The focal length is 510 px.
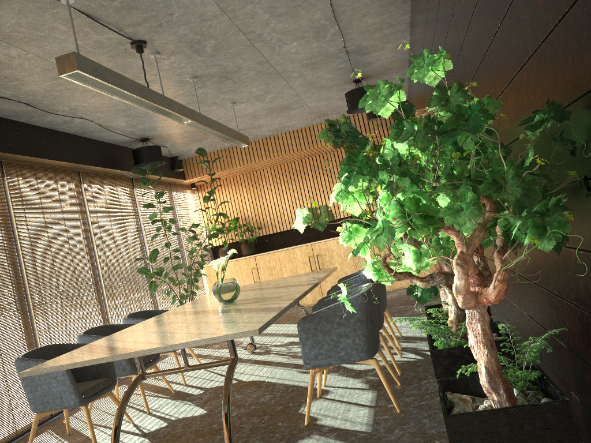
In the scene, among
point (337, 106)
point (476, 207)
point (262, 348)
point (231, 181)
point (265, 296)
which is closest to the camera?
point (476, 207)

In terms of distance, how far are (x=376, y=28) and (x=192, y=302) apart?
3.89m

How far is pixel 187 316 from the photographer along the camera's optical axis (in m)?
4.94

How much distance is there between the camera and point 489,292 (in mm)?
1418

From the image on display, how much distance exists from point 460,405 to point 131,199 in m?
7.88

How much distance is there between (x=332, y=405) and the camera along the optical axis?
4.32m

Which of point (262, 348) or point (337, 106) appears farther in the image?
point (337, 106)

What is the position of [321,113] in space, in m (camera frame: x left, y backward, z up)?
(-0.45, -9.05, 1.91)

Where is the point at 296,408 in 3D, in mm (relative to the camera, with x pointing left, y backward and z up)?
(-12, -4428, -1620)

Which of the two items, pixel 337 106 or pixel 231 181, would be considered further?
pixel 231 181

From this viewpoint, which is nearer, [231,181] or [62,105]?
[62,105]

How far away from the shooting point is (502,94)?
87.3 inches

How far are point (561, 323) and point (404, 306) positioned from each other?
20.2 ft

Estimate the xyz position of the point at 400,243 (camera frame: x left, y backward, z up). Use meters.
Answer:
(-0.50, -2.42, -0.11)

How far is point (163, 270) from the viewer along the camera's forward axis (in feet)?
27.6

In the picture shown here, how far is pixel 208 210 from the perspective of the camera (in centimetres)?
1158

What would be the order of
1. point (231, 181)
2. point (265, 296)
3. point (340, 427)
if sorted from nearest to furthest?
point (340, 427), point (265, 296), point (231, 181)

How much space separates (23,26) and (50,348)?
2.95 meters

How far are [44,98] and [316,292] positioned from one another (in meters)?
6.48

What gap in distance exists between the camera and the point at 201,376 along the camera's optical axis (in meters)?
6.40

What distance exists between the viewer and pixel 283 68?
6257 millimetres

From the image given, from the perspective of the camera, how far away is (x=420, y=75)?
1.55m

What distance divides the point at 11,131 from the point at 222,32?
2901 mm
